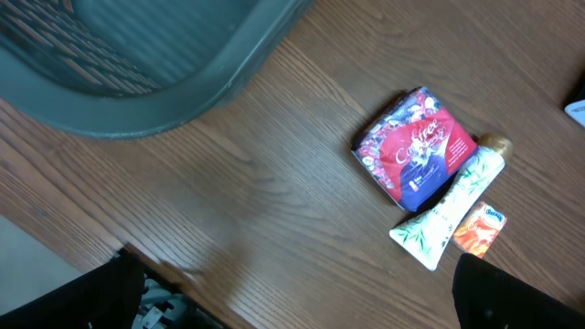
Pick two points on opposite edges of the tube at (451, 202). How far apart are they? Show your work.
True size ≈ 21.7 cm
Endpoints: (410, 252), (506, 138)
Size in pixels = √((506 - 410)² + (252 - 138)²) = 149 px
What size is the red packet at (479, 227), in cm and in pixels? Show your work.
True size ≈ 7.3 cm
Endpoints: (464, 250), (493, 209)
Size in pixels = √((493 - 464)² + (250 - 209)²) = 50 px
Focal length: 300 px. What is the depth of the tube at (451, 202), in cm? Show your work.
Distance = focal length × true size / size in pixels = 300 × 21.7 / 149 = 43.7 cm
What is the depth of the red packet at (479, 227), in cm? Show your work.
Distance = focal length × true size / size in pixels = 300 × 7.3 / 50 = 43.8 cm
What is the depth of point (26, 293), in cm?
38.3
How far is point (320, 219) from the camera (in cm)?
43.0
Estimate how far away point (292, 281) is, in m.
0.428
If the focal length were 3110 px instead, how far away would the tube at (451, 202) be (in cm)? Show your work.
Distance = focal length × true size / size in pixels = 3110 × 21.7 / 149 = 452.9 cm
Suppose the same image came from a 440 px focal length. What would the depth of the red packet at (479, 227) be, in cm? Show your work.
Distance = focal length × true size / size in pixels = 440 × 7.3 / 50 = 64.2 cm
